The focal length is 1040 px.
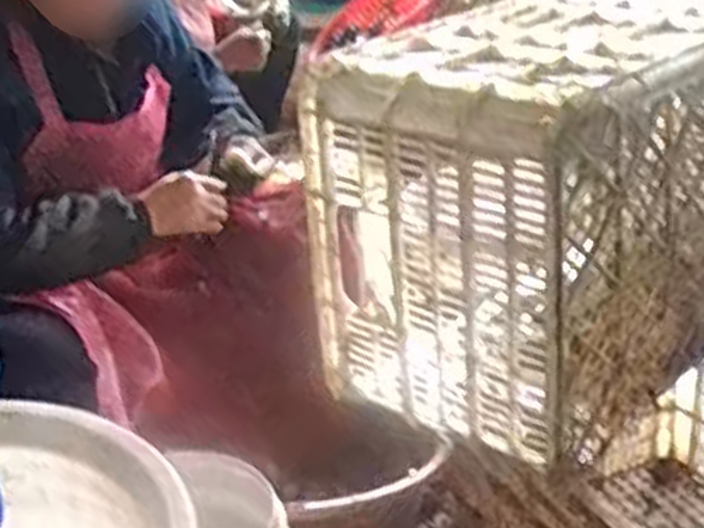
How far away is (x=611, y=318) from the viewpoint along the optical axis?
3.318 feet

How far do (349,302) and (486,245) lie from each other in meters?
0.23

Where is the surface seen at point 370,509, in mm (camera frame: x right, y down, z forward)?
(25, 308, 1314)

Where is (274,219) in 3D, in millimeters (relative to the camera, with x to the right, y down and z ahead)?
(-117, -69, 1611)

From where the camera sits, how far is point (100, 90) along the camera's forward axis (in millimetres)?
1385

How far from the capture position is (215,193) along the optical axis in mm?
1401

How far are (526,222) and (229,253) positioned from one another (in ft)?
2.36

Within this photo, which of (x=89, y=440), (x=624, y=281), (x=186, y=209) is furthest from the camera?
(x=186, y=209)

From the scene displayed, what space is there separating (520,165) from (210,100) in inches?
34.00

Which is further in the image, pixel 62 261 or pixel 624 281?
pixel 62 261

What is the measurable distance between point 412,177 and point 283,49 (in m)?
1.21

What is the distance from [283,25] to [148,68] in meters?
0.74

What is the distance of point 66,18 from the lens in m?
1.35

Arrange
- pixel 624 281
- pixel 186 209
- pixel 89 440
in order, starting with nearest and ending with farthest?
pixel 89 440
pixel 624 281
pixel 186 209

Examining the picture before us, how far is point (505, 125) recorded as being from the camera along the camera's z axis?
35.25 inches

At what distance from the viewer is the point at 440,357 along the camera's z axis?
3.563ft

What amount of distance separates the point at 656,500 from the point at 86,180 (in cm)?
93.2

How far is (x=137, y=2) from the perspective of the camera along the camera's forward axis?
1428 millimetres

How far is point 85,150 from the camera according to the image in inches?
55.64

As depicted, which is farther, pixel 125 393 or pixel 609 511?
pixel 125 393

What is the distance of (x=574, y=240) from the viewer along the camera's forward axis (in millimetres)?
927

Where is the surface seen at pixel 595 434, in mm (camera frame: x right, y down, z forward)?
(249, 174, 1050)
